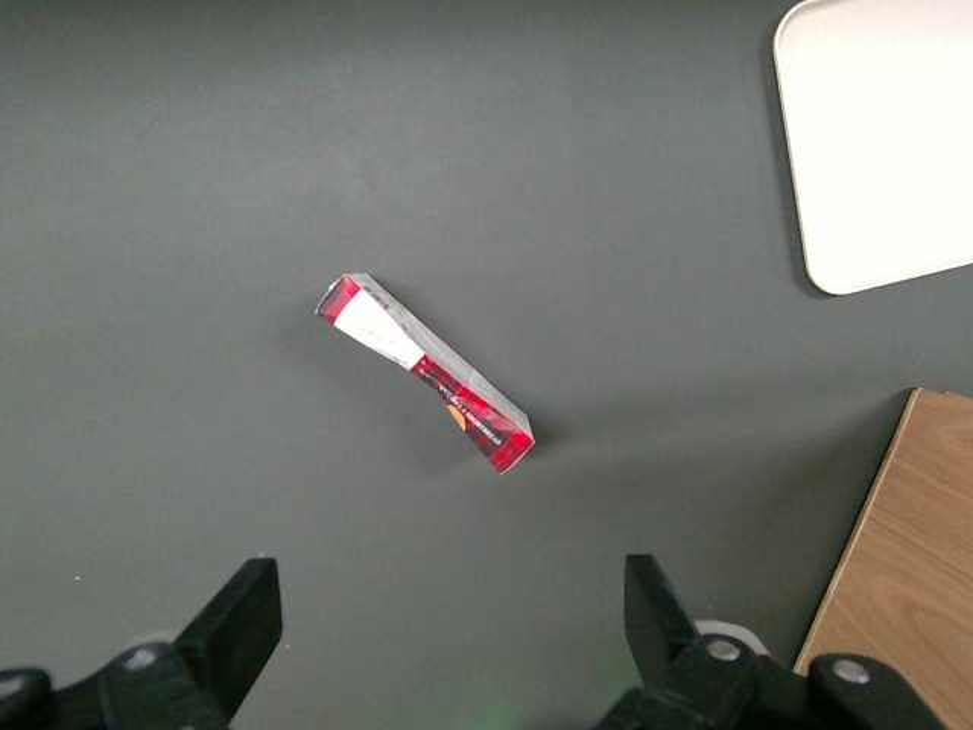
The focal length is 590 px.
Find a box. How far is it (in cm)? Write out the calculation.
Pixel: (426, 371)
Endpoints: (330, 284), (525, 452)
Size in the image = √((525 - 330)² + (452 - 284)²) = 257 px
True size ≈ 21.7 cm
Depth = focal length · true size / size in the image = 590 · 21.7 / 257 = 49.8 cm
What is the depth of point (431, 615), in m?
0.643
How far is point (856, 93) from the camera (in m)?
0.540
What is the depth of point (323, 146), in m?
0.552
